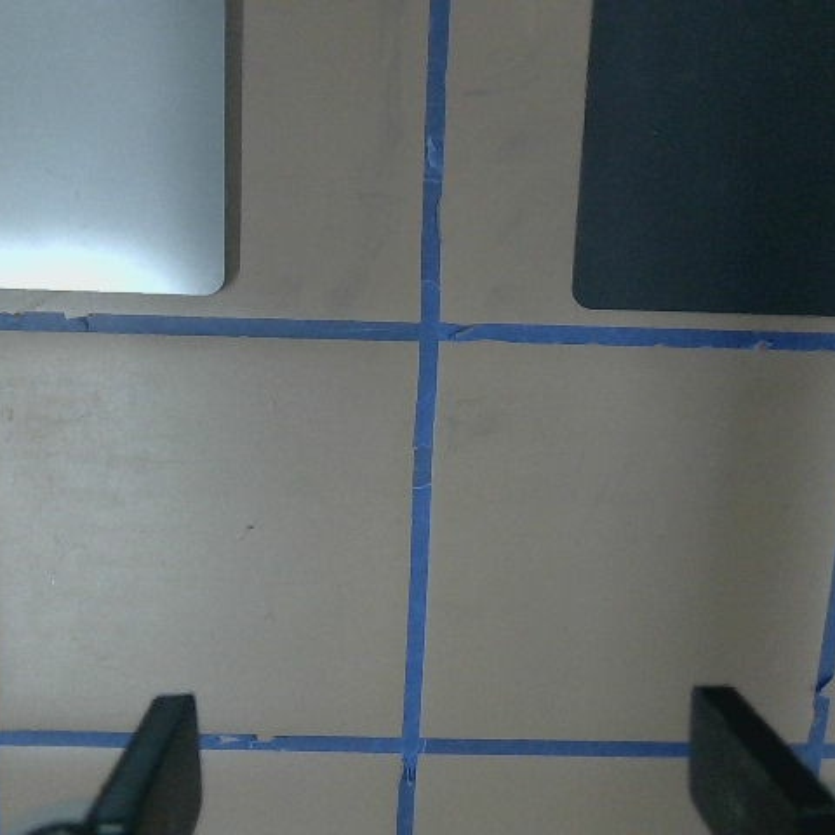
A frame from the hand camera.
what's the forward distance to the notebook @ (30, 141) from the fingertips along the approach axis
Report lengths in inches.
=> About 10.1 inches.
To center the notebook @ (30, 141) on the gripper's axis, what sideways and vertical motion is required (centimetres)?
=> 18.5 centimetres left and 16.6 centimetres up.
